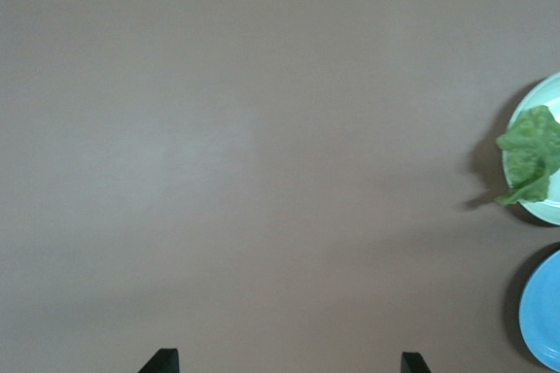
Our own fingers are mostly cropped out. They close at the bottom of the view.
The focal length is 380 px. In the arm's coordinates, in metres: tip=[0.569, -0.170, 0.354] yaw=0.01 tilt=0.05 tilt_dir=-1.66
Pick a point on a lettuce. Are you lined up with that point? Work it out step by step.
Lettuce: pixel (535, 145)
Spot straight below the gripper: (308, 238)
Gap right in the image ≈ 0.284 m
Gap up in the image ≈ 0.118 m
Image right, in the arm's axes = (cos(yaw), sin(yaw)) = (cos(0.01), sin(0.01)) = (1.000, 0.010)
Image up, in the arm's axes = (-sin(yaw), cos(yaw)) = (-0.010, 1.000)
Move = gap right × image right + gap up × image up = 0.284 × (1.000, 0.010) + 0.118 × (-0.010, 1.000) = (0.283, 0.121) m
Goal = tip + move = (0.569, -0.170) + (0.283, 0.121) = (0.852, -0.049) m
Distance to move = √(0.283² + 0.121²) = 0.308 m
Lined up (within 0.02 m)? 0.308 ≥ 0.02, so no
